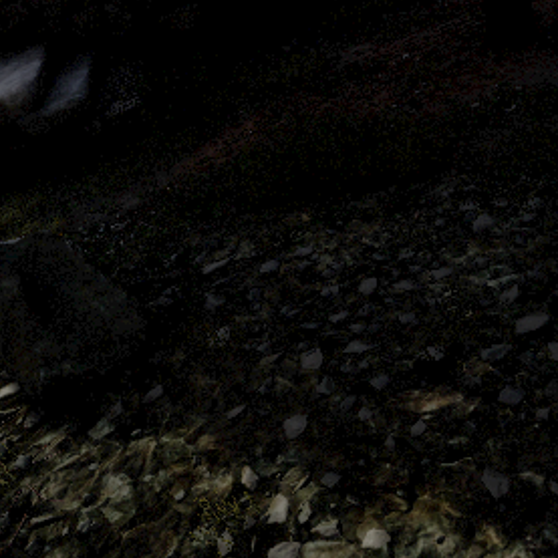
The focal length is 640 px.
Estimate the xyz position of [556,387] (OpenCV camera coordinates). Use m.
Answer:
(1.29, 0.50, 2.82)

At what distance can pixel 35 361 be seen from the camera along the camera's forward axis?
3915mm

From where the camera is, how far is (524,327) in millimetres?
3203

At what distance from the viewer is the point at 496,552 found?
2332 mm

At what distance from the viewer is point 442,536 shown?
2.44 m

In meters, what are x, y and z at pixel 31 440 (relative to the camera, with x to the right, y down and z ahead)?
(-1.37, 0.92, 3.89)

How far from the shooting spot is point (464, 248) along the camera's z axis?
3.99 meters

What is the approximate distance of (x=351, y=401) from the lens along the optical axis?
3195mm

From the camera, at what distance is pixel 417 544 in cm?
247

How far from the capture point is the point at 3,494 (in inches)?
141

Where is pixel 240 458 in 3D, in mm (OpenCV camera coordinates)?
(-157, 870, 3186)

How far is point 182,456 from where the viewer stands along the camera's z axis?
3341 millimetres
